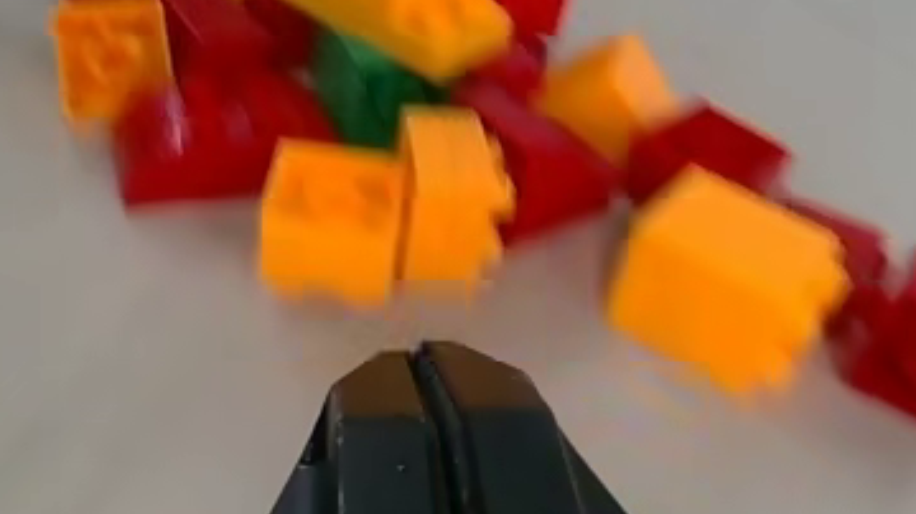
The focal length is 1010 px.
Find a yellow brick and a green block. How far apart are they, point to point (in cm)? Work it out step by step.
Yellow brick: pixel (337, 199), depth ≈ 23.1 cm
Green block: pixel (365, 90), depth ≈ 25.8 cm
Gap in the image plane ≈ 3.2 cm
Depth gap = 25.8 − 23.1 = 2.7 cm
Total distance = √(gap in the image plane² + depth gap²) = √(3.2² + 2.7²) = 4.2 cm
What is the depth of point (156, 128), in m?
0.248
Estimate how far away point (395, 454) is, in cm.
7.2
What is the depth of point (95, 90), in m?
0.266
